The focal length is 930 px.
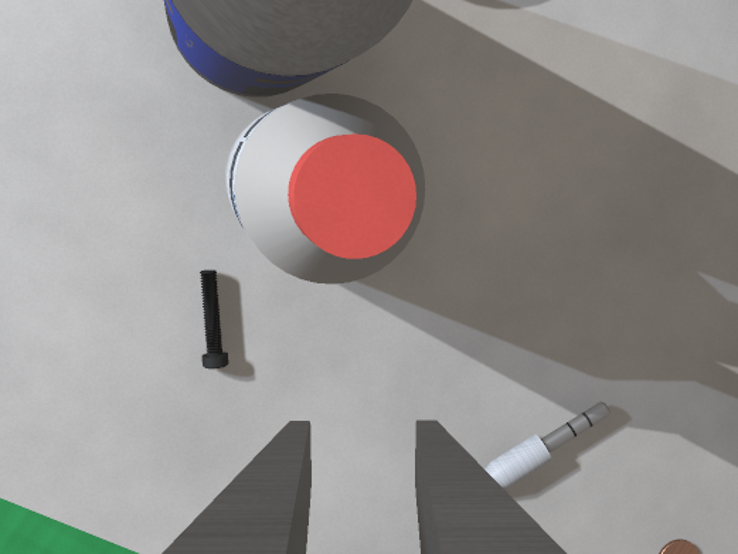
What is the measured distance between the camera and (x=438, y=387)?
35.9 cm

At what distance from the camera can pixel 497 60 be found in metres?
0.346

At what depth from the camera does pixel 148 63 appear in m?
0.323

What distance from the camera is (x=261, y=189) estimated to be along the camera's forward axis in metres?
0.246

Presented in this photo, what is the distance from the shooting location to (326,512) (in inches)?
14.08

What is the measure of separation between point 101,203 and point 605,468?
8.72 inches

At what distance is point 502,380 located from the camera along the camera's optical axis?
1.194ft

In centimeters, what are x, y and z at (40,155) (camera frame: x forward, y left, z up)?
(32.0, 11.2, 4.2)

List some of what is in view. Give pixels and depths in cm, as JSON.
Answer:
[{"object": "bottle", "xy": [326, 187], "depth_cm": 22.3}, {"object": "bolt", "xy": [211, 322], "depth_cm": 33.2}, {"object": "plug", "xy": [541, 448], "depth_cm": 35.9}]

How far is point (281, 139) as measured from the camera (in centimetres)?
24.5

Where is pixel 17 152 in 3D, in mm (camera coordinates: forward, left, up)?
(319, 119, 42)

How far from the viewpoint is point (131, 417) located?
0.338 metres
